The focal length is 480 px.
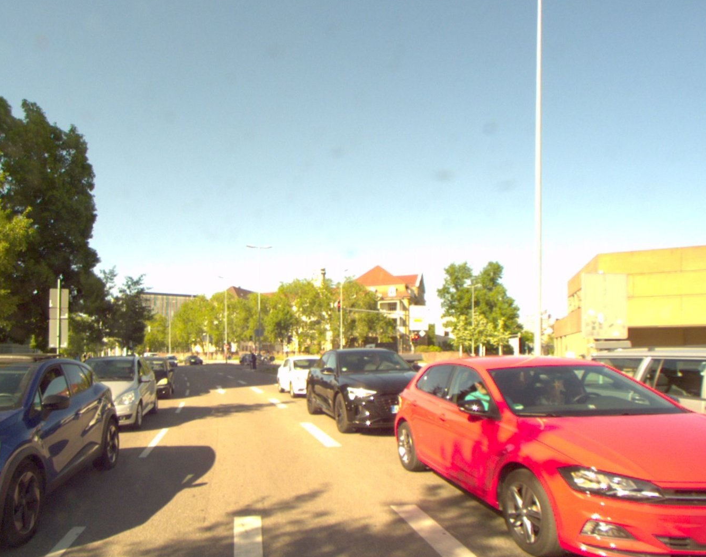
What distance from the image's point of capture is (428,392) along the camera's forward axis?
6.14 metres

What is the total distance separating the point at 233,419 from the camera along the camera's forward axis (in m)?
11.6

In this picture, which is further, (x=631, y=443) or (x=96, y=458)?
(x=96, y=458)

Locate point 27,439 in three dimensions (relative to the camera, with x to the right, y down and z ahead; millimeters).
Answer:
(-2996, 1448, 3748)

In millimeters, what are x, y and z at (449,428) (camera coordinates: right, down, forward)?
(904, 1518, 4966)

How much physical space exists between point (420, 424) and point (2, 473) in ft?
13.9

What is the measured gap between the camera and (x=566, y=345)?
48.7m

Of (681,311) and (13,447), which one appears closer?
(13,447)

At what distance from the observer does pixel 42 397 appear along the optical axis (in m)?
4.71

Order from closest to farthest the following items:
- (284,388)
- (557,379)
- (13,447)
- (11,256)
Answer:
1. (13,447)
2. (557,379)
3. (11,256)
4. (284,388)

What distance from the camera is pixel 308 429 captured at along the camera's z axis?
10018 millimetres

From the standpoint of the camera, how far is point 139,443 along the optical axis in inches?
322

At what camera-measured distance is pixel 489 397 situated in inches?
181

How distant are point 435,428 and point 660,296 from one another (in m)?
33.5

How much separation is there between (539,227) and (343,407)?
9.64 metres

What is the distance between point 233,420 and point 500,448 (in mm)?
8707

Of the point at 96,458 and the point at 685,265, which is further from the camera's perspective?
the point at 685,265

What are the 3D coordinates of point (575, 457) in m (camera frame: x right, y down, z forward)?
(1.48, 1.26, 3.59)

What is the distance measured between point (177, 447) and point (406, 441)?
4360mm

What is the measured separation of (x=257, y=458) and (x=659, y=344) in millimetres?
36371

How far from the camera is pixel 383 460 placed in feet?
23.7

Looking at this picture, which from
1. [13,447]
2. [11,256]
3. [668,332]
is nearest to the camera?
[13,447]

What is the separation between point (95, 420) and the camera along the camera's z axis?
5.28m
